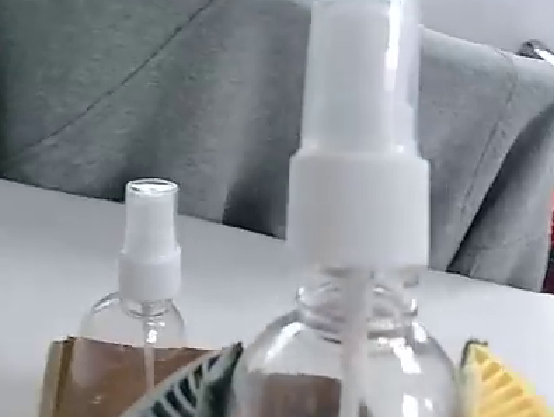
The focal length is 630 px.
> So is the surface at (525, 146) further from the camera than 26 cm, would you say? Format: JSON
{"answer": true}
> So how far away from us is the surface at (226, 124) in this picture? Give it in centimetres. Format: JSON
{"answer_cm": 47.1}
> Need depth of the surface at (532, 245) from the camera. Give it in centimetres. Format: JSON
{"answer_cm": 56.9}
